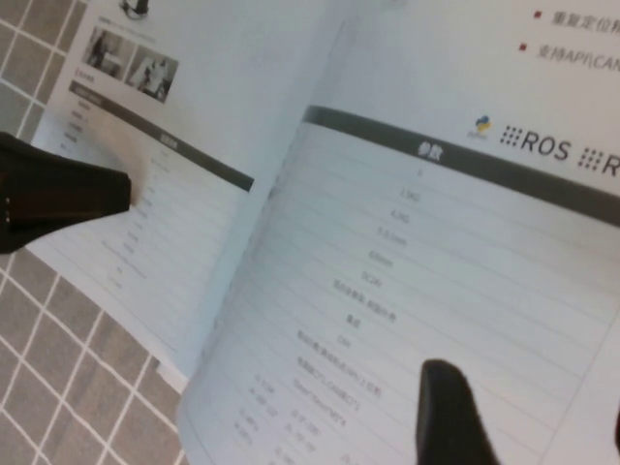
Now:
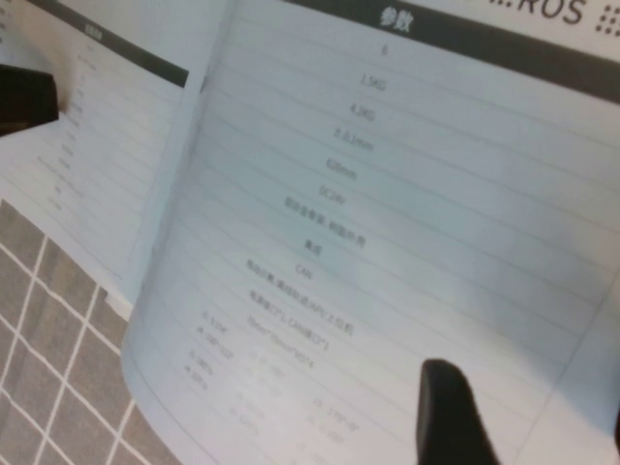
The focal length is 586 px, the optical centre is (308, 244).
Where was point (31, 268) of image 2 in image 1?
[83, 340]
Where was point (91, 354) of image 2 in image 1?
[136, 421]
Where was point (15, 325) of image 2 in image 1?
[60, 392]
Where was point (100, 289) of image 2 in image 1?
[152, 359]
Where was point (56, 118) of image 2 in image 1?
[126, 210]
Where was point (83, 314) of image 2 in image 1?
[132, 383]
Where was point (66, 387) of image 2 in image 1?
[108, 452]
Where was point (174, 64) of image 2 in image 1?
[242, 172]
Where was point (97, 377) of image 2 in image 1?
[141, 442]
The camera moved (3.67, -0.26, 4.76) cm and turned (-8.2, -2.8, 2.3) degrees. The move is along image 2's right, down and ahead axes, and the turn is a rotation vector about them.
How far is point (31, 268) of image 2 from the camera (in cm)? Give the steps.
In image 1: (83, 340)
Lens distortion: small
Without the rotation = (83, 340) rotated by (8.2, 2.8, -2.3) degrees = (120, 262)
Disparity in x = 120 - 31 = 89 px
Pixels from centre = 120 - 308 = -188 px
Depth = (focal length × move right - pixels from centre × move ahead) / disparity = (586 × 3.67 - (-188) × 4.76) / 89 = (2150.62 - (-894.88)) / 89 = 3045.5 / 89 = 34.2 cm
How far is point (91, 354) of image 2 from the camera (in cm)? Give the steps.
In image 1: (136, 421)
Lens distortion: small
Without the rotation = (136, 421) rotated by (8.2, 2.8, -2.3) degrees = (177, 337)
Disparity in x = 177 - 91 = 86 px
Pixels from centre = 177 - 308 = -131 px
Depth = (focal length × move right - pixels from centre × move ahead) / disparity = (586 × 3.67 - (-131) × 4.76) / 86 = (2150.62 - (-623.56)) / 86 = 2774.18 / 86 = 32.3 cm
